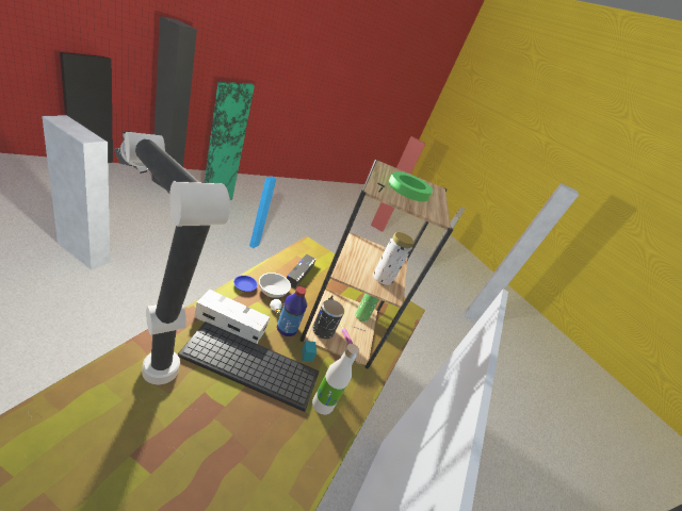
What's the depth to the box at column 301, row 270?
51.4 inches

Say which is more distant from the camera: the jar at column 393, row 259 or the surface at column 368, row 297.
the surface at column 368, row 297

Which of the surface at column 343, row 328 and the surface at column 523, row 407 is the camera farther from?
the surface at column 523, row 407

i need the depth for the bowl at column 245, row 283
47.3 inches

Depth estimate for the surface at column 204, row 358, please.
36.0 inches

